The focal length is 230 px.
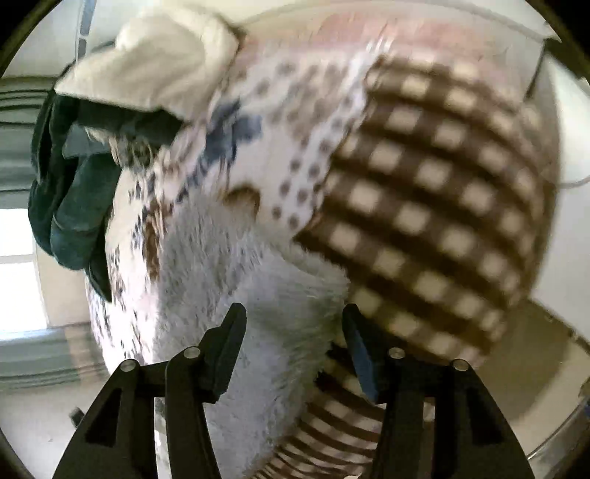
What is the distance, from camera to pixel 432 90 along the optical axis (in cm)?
12.5

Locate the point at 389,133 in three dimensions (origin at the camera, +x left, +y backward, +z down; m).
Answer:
(-0.075, -0.152, -0.093)

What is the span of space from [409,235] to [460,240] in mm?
38

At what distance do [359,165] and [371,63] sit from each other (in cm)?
11.3

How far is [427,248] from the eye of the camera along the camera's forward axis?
0.460ft

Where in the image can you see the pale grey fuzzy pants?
(258, 280)

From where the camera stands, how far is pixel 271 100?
0.730ft

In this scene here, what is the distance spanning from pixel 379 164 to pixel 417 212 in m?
0.047

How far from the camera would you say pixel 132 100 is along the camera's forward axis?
9.60 inches

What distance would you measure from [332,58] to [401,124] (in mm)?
117

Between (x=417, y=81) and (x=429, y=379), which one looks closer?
(x=429, y=379)

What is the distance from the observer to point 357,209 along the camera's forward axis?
0.169 meters

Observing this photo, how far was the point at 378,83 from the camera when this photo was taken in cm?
15.1

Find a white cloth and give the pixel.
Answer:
(155, 63)

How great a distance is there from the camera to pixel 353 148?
16.9 centimetres

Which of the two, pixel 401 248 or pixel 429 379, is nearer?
pixel 429 379

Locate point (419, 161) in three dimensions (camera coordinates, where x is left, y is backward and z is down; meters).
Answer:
(-0.093, -0.140, -0.066)

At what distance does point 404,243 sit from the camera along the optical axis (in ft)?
0.490
